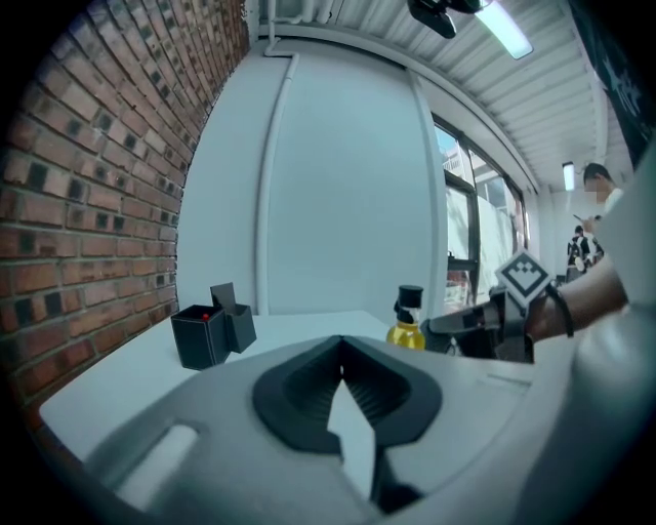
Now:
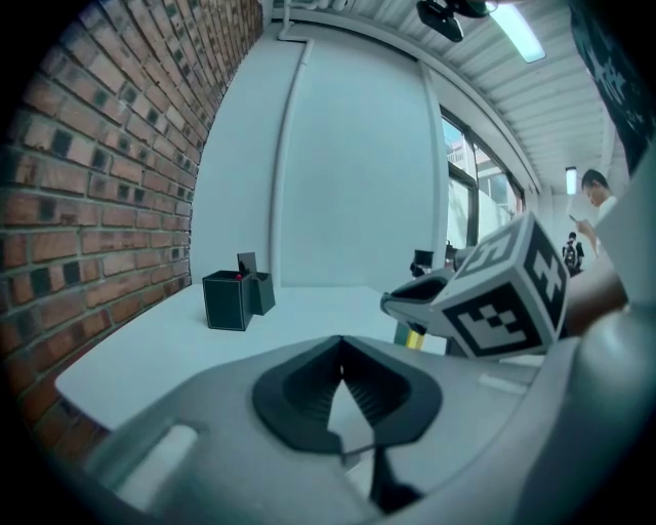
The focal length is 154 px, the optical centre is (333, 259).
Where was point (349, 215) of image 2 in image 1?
[339, 235]
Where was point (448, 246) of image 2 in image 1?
[450, 257]
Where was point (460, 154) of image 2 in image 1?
[456, 161]
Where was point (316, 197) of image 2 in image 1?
[303, 217]
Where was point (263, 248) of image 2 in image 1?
[249, 274]
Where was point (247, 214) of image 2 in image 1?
[231, 239]
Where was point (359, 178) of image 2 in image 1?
[348, 195]
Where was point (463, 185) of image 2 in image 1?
[461, 192]
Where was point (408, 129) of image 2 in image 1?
[399, 139]
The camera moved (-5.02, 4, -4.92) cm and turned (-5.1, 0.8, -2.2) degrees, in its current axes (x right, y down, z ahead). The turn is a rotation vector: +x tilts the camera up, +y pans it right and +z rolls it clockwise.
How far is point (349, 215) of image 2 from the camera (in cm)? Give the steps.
Same point in image 1: (339, 235)
Lens distortion: small
With the camera's turn undone = (339, 235) rotated by (5.1, -0.8, 2.2) degrees = (338, 221)
Disparity in x = 338 − 349 = -11 px
Pixels from centre = 338 − 333 = 5 px
Depth = (focal length × move right − pixels from centre × move ahead) / disparity = (154 × (-5.02) − 5 × (-4.92)) / (-11) = (-773.08 − (-24.6)) / (-11) = -748.48 / (-11) = 68.0 cm
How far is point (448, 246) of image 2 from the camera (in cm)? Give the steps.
Same point in image 1: (450, 257)
Lens distortion: too large to triangulate
Depth ≈ 116.6 cm
